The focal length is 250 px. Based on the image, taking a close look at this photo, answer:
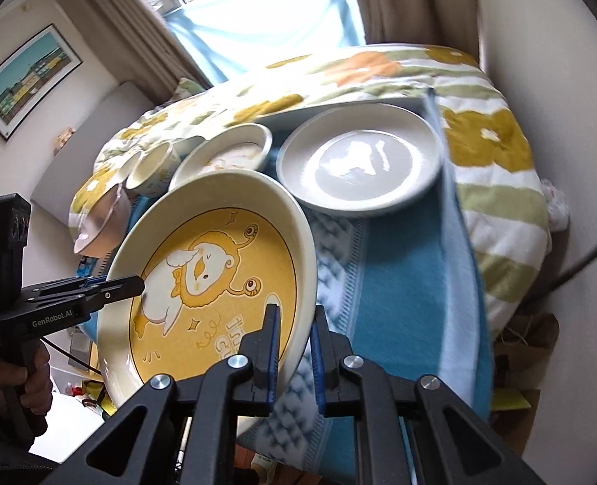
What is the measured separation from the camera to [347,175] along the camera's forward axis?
257 millimetres

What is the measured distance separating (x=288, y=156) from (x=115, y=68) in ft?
5.927

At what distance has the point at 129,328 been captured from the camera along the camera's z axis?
6.86 inches

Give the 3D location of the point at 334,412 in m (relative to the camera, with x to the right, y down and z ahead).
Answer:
(0.011, 0.052, 0.064)

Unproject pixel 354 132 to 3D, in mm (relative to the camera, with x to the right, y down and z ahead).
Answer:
(67, -131, 275)

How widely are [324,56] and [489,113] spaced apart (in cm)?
69.7

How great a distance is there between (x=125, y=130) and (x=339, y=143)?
1396 millimetres

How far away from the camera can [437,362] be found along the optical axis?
0.141 metres

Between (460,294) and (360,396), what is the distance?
0.391 ft

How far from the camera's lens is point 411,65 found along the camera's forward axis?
616mm

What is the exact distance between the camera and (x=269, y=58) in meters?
1.170

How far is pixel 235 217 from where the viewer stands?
0.584 feet

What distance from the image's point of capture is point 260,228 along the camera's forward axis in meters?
0.164

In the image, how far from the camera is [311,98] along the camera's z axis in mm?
700

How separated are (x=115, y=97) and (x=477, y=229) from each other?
1.873 m

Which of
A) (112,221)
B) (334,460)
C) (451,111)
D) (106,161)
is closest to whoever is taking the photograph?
(334,460)

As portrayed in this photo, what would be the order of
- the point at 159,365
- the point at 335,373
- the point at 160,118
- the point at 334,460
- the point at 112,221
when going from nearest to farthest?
the point at 335,373, the point at 334,460, the point at 159,365, the point at 112,221, the point at 160,118

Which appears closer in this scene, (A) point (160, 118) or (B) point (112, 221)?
(B) point (112, 221)

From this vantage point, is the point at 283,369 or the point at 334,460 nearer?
the point at 283,369

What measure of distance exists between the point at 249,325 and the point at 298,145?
0.721 ft

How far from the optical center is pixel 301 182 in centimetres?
26.3

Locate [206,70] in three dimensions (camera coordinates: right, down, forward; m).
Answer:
(-0.588, -1.127, 1.280)

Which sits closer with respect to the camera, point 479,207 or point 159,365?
point 159,365
